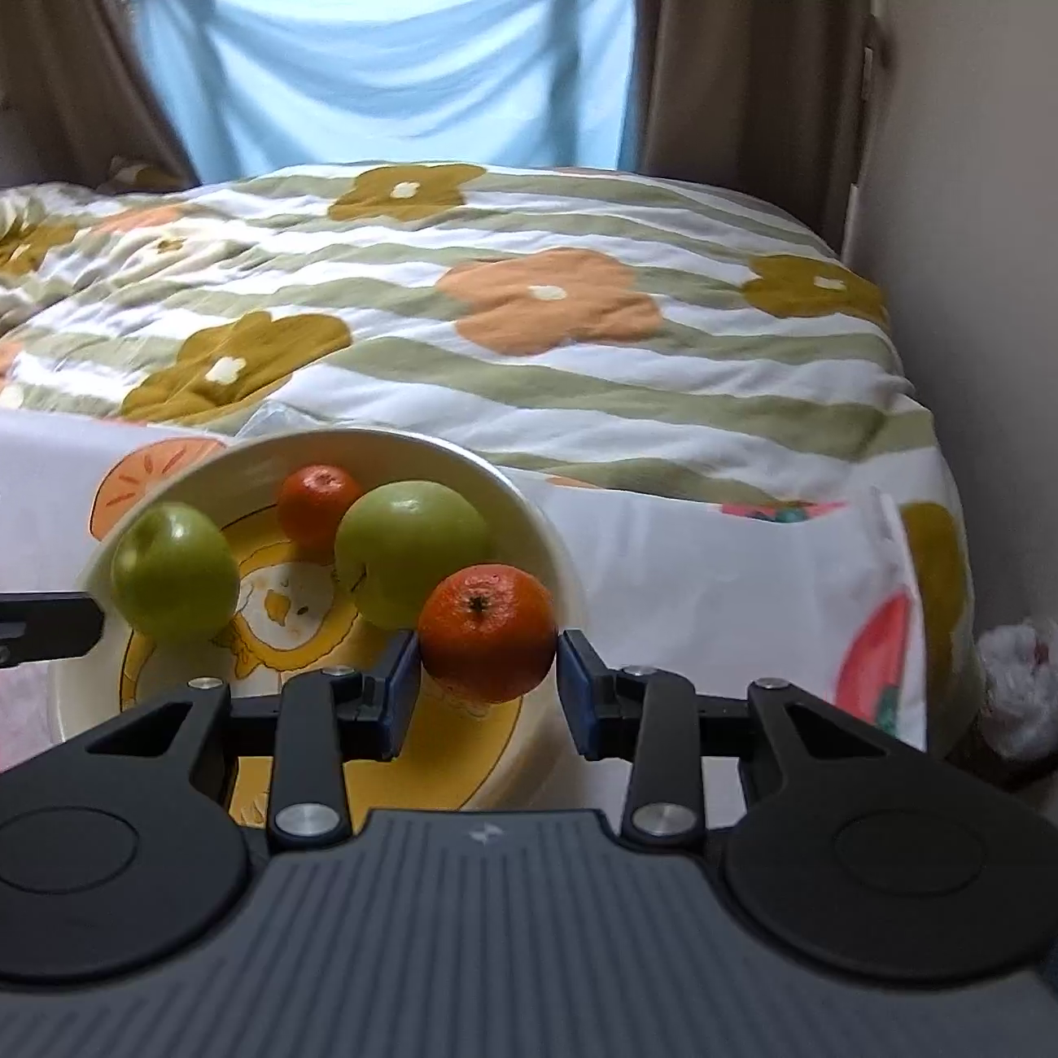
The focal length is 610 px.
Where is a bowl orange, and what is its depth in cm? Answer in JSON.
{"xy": [316, 505], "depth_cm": 23.5}
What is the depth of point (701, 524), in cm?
26.1
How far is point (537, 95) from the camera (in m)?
1.20
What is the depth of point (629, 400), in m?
0.60
